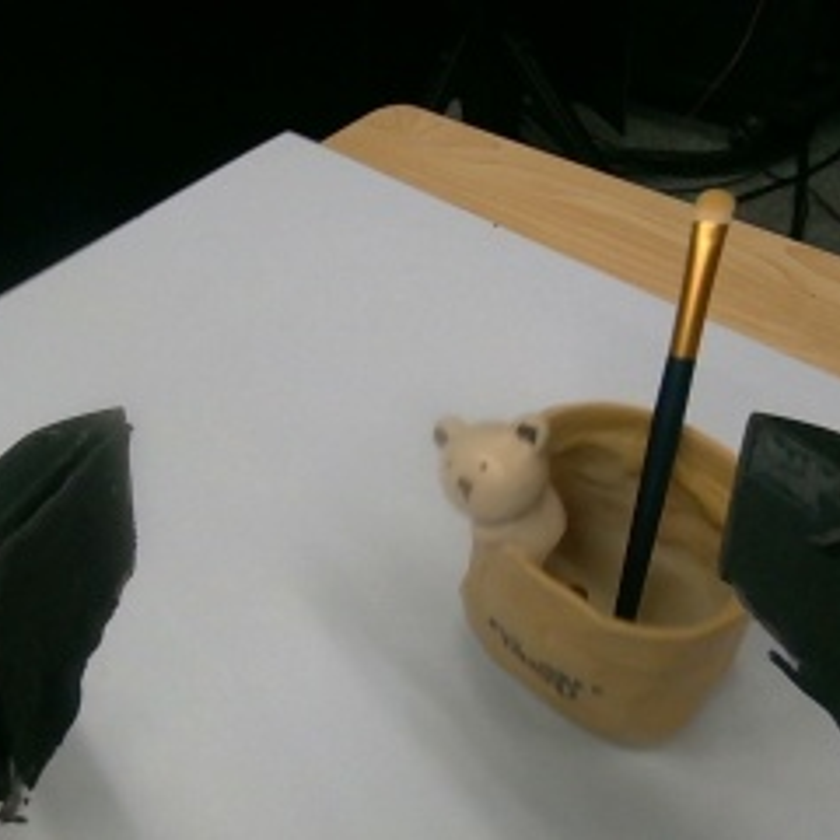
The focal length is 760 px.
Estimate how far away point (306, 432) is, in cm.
34.2
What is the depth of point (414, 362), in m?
0.358
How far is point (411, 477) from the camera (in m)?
0.313
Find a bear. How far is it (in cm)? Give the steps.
Pixel: (495, 449)
Endpoints: (492, 421), (511, 546)
Span in pixels = √((511 - 492)² + (546 - 421)²) = 126 px
Real span ≈ 3.3 cm
Distance = focal length × real span / span in pixels = 760 × 3.3 / 126 = 19.9 cm
